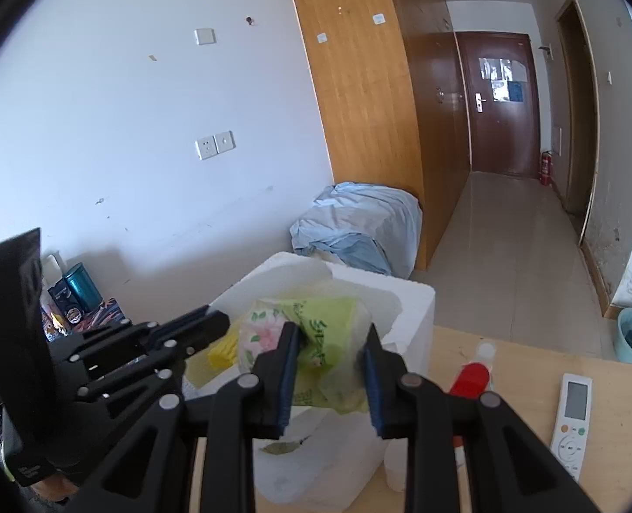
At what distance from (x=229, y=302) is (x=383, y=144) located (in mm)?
1379

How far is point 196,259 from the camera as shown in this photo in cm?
102.6

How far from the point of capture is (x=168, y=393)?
100 millimetres

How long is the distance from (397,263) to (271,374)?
4.215ft

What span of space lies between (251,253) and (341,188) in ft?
2.32

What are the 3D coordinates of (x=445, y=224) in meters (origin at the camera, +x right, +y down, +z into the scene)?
(1.049, -0.263, 1.976)

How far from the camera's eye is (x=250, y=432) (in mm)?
64

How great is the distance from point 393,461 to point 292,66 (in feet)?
5.28

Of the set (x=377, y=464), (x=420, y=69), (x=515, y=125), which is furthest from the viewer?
(x=515, y=125)

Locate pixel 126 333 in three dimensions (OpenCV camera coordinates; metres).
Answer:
(-0.124, 0.049, 0.136)

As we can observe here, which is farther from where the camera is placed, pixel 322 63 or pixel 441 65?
pixel 441 65

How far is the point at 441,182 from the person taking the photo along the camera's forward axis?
1.70 meters

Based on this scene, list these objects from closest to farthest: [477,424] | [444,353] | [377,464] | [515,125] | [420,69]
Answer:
1. [477,424]
2. [377,464]
3. [444,353]
4. [420,69]
5. [515,125]

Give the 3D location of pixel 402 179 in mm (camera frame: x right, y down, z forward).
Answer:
(484, -441, 1412)

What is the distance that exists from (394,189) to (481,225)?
1.08m

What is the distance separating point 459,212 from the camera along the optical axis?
2.18 meters

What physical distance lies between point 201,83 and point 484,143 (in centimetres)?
347.3

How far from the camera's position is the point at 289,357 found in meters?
0.09

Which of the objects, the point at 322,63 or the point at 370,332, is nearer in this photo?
the point at 370,332

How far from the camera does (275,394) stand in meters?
0.07

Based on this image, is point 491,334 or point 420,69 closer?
point 491,334

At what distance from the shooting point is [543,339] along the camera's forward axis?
0.91m

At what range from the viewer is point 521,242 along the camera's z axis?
1.59m
